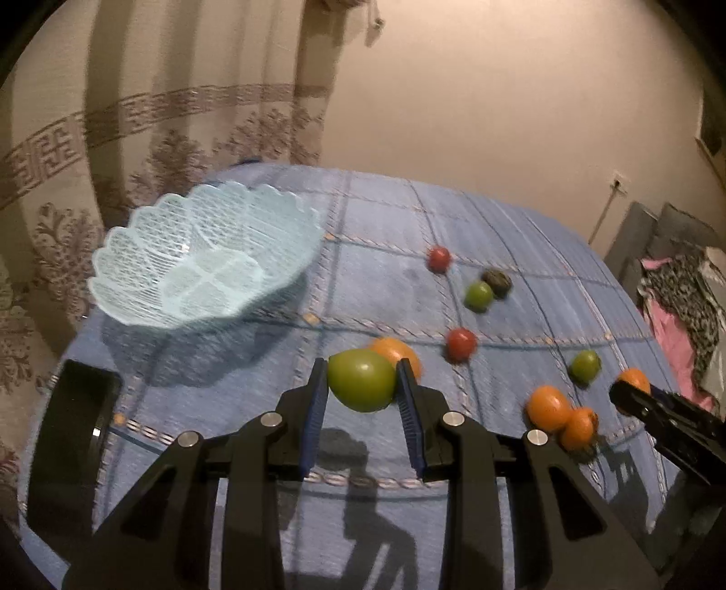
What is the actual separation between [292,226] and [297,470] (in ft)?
0.79

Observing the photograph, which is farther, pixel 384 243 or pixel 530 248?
pixel 530 248

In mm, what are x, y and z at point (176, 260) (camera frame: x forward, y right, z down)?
(247, -194, -40)

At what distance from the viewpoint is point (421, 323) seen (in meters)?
0.25

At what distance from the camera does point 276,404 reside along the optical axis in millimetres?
169

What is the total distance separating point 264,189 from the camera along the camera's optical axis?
0.915ft

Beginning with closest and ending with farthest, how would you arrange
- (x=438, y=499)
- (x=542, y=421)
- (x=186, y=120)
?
(x=438, y=499) < (x=542, y=421) < (x=186, y=120)

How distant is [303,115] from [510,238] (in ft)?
2.97

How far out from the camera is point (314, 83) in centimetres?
81.9

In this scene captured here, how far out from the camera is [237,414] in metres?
0.16

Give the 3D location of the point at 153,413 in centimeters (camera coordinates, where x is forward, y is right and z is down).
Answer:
(13.9, -14.1, 7.8)

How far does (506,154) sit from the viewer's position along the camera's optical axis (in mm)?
969

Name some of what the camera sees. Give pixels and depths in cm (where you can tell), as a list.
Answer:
- green fruit (361, 386): 10.7 cm
- light blue lattice basket (204, 253): 26.4 cm
- patterned curtain (136, 135)

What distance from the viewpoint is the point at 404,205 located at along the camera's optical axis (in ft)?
1.39

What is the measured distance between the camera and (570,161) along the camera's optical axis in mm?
912

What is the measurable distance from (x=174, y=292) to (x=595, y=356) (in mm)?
414

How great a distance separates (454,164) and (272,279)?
1075 mm

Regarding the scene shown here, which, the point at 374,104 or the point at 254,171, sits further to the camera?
the point at 374,104
